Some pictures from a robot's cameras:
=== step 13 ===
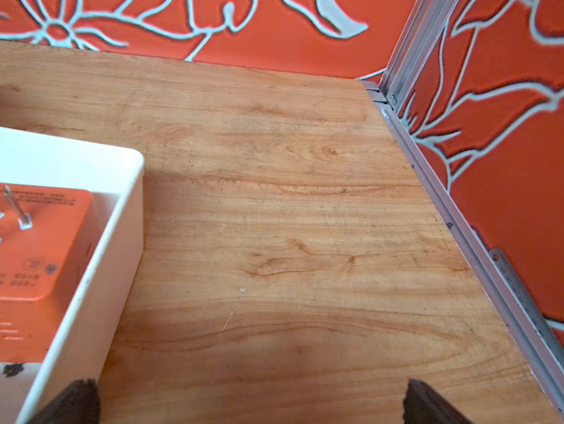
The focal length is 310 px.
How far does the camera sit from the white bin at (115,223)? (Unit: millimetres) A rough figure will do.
~129mm
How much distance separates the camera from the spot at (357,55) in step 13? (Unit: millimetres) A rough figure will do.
~467mm
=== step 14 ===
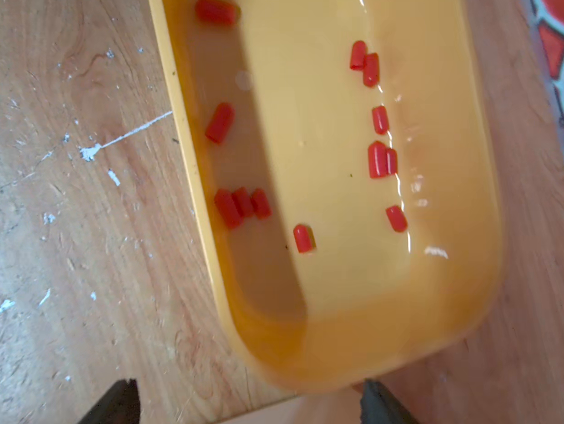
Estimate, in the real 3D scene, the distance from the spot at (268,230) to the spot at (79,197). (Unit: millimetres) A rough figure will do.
~121mm
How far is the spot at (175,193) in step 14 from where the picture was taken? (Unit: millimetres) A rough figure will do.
~194mm
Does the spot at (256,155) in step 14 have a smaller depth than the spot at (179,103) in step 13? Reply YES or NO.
YES
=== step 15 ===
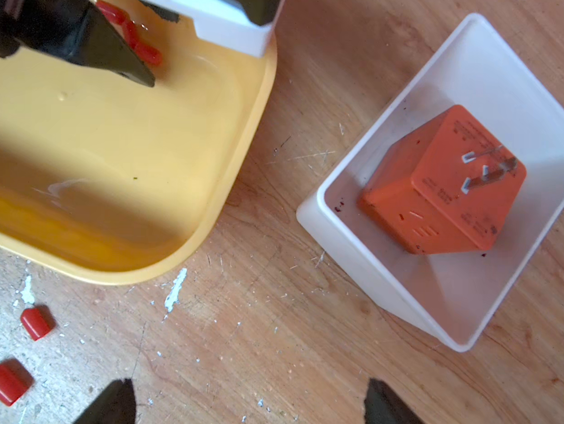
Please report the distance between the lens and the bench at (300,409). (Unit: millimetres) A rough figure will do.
~208mm
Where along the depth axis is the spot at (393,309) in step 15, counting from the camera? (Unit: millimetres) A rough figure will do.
~197mm
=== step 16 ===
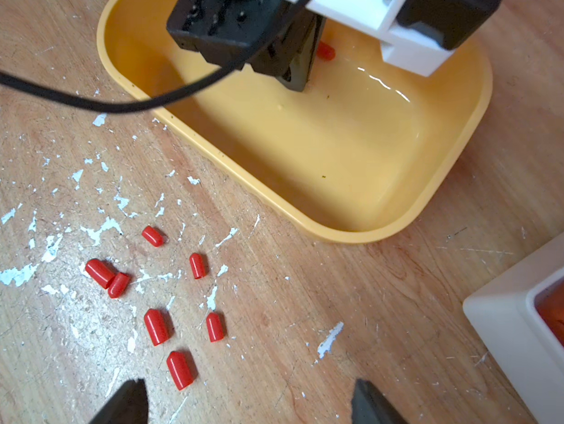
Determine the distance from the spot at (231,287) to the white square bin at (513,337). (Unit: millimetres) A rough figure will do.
~177mm
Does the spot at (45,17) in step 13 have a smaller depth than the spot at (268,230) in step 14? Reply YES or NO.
NO
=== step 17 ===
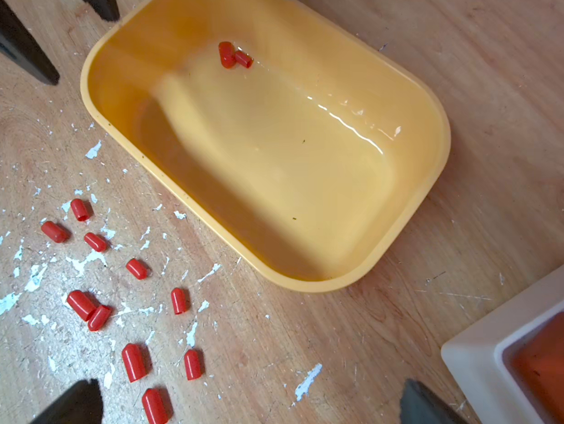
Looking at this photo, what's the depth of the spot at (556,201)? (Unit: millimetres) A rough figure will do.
~274mm
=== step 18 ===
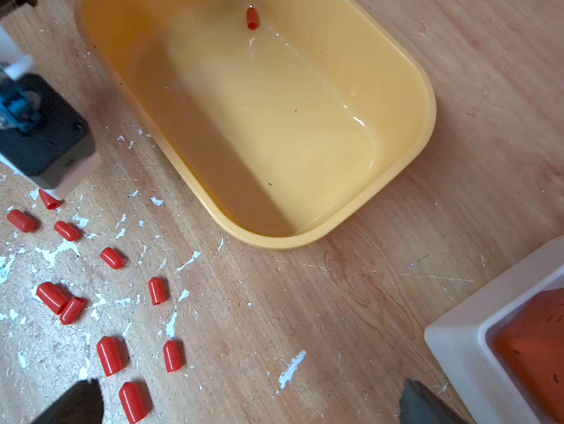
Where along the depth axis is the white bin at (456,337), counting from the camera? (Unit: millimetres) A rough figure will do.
~179mm
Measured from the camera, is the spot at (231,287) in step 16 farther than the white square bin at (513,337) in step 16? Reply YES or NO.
YES
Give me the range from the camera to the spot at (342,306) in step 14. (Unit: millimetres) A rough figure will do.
~225mm
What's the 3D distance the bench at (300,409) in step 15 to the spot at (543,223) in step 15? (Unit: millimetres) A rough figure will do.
~181mm
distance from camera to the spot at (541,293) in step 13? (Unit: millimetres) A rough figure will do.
~299mm
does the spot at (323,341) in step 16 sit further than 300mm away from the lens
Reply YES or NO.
NO
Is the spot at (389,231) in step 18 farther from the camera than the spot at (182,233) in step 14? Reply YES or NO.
YES
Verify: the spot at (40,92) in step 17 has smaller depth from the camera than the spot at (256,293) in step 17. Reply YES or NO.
NO
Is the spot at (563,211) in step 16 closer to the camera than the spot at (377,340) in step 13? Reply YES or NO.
NO
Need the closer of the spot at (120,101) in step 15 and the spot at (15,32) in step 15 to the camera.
The spot at (15,32) in step 15
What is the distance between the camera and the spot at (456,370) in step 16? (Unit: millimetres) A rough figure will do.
~218mm
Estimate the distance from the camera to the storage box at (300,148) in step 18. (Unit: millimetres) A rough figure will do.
~263mm
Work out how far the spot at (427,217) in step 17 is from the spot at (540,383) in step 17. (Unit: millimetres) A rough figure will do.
~121mm
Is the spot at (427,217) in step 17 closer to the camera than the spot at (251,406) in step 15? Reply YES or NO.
NO
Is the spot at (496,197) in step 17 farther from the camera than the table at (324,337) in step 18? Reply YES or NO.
YES
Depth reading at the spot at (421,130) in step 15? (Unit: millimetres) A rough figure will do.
~210mm
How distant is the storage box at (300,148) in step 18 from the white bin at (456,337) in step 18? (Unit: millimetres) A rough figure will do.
~165mm
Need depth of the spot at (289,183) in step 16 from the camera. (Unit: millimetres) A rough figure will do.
~250mm
